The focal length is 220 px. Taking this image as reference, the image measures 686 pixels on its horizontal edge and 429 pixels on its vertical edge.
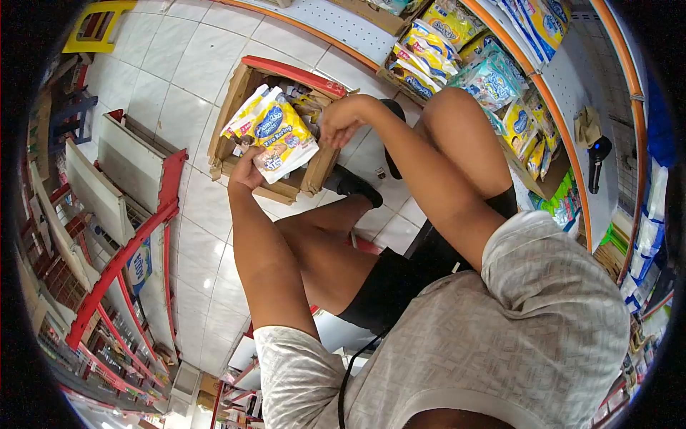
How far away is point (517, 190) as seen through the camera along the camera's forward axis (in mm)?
697

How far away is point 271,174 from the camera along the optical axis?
0.480 metres

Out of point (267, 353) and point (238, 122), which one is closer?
point (267, 353)

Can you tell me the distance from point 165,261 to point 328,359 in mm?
1204

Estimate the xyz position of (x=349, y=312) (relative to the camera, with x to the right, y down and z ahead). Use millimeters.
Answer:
(5, 206, 437)

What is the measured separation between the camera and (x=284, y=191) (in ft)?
1.815

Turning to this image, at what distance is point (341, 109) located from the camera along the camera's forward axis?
13.75 inches

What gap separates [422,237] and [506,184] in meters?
0.245

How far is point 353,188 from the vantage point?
790 mm

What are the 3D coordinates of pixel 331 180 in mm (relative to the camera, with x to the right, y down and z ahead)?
(-60, -132, 816)

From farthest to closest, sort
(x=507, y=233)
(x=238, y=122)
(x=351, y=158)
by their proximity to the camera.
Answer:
(x=351, y=158), (x=238, y=122), (x=507, y=233)

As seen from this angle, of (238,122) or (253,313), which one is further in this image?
(238,122)

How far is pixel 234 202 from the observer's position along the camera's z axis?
40.5cm

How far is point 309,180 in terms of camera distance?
547mm

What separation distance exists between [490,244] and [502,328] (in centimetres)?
9.7

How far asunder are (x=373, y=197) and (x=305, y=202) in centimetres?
31.1

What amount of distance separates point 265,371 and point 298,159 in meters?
0.401

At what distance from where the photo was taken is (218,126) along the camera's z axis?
16.81 inches

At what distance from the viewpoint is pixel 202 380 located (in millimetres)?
2080

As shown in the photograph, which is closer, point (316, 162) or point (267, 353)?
point (267, 353)

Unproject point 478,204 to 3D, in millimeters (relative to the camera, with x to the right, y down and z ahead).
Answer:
(191, -17, 279)

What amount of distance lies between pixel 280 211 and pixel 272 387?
0.768 meters

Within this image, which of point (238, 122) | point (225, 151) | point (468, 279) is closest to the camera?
point (468, 279)
